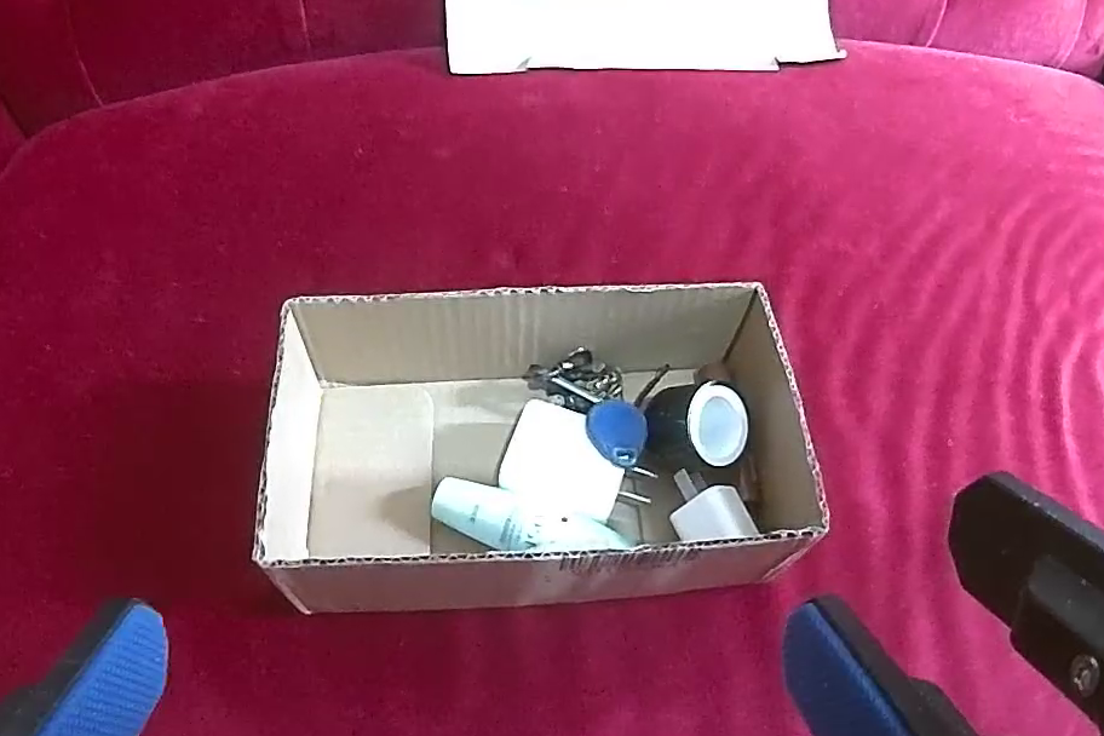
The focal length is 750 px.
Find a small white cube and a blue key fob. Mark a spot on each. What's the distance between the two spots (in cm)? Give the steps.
Small white cube: at (713, 518), depth ≈ 29.5 cm
Blue key fob: at (616, 433), depth ≈ 31.7 cm
Difference in the image plane ≈ 5.1 cm
Depth difference = 31.7 − 29.5 = 2.2 cm
Distance = √(difference in the image plane² + depth difference²) = √(5.1² + 2.2²) = 5.6 cm
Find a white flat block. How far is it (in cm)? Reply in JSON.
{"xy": [558, 461], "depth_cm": 31.9}
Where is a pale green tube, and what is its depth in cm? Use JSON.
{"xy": [501, 522], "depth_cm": 30.8}
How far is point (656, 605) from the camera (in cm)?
31.2
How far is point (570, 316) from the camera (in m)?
0.330
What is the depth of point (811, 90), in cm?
48.0
